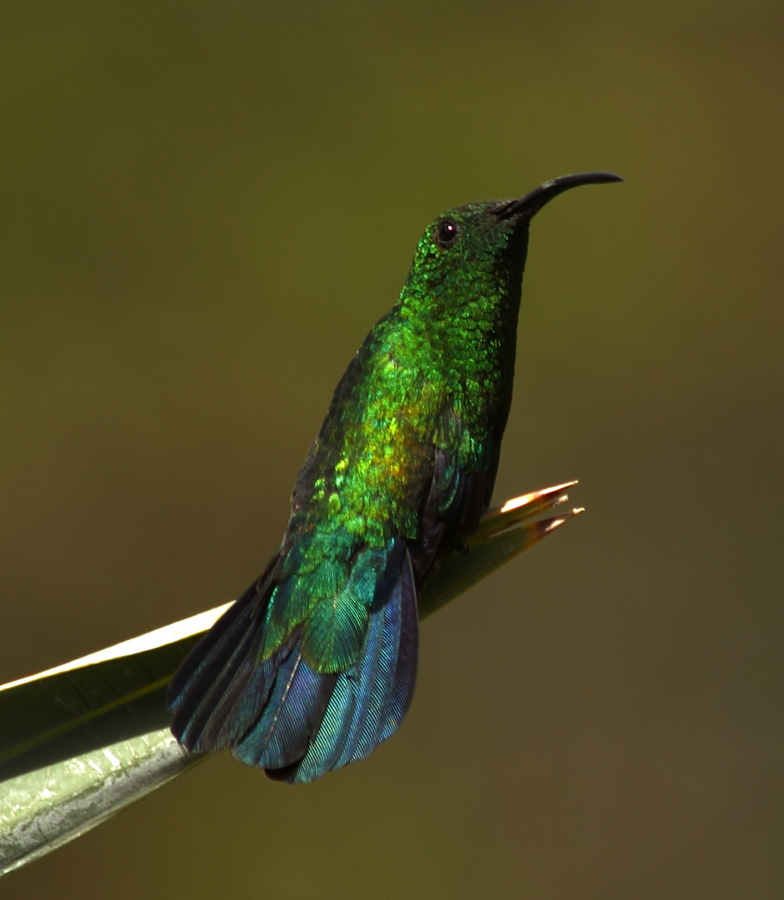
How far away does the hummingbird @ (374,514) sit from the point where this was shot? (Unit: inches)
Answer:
11
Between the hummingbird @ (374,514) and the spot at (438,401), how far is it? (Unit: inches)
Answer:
1
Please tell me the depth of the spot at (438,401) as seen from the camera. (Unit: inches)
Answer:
11
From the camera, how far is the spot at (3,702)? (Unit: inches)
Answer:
9
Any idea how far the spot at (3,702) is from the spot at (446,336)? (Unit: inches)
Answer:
4
